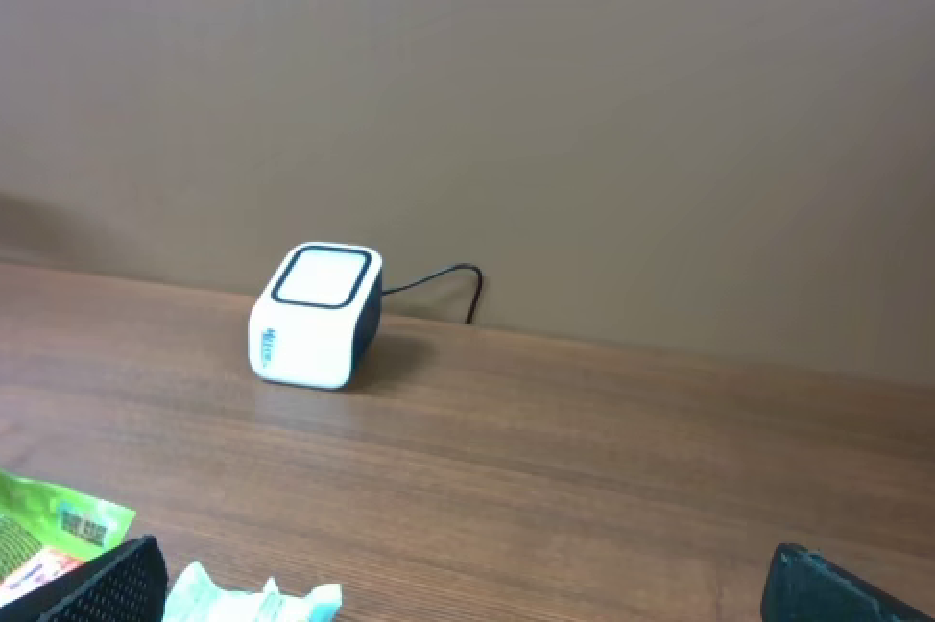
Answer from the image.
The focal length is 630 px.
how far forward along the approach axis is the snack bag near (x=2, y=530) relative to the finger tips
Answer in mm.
173mm.
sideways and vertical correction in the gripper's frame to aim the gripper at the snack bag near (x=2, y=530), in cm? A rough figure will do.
The gripper should go 24cm left and 15cm down.
